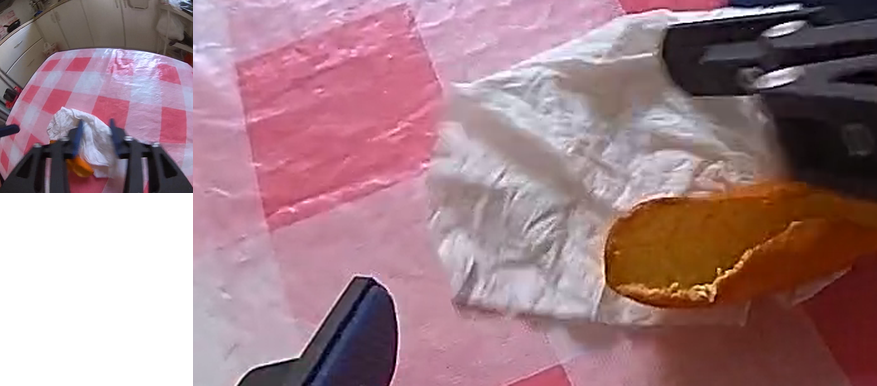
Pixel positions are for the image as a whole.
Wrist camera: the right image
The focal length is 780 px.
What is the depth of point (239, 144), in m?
0.19
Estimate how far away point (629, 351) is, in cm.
16.5
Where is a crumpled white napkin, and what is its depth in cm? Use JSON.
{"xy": [546, 172], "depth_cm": 18.3}
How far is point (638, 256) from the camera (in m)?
0.16
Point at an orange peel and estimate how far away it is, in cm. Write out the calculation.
Position in the image: (727, 255)
Edge pixels: (752, 184), (765, 299)
Size in the image = sqrt((765 - 752)**2 + (299 - 184)**2) = 116 px
True size ~ 2.4 cm
Distance = focal length * true size / size in the image = 780 * 2.4 / 116 = 16.1 cm
